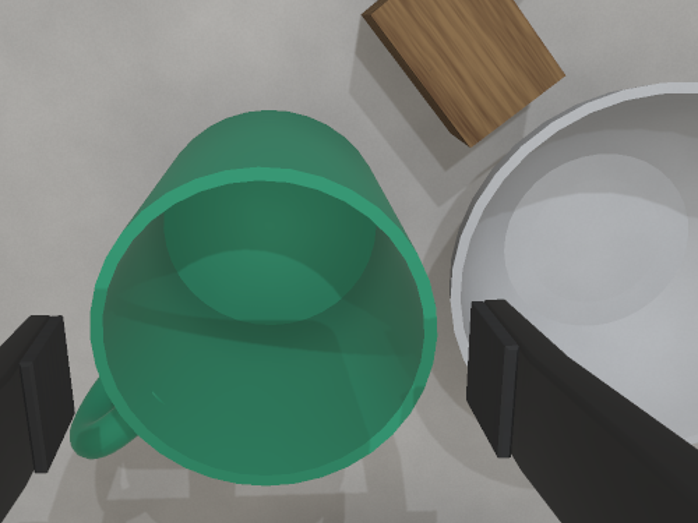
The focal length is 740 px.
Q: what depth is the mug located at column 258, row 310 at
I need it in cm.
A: 26.9 cm
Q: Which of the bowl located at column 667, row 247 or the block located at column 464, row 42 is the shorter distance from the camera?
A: The block
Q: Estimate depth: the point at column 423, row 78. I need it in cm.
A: 22.4 cm
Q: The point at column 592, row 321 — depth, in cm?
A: 28.1 cm
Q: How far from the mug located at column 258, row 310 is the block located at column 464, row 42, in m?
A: 0.116 m
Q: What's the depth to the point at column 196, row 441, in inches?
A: 7.4 in
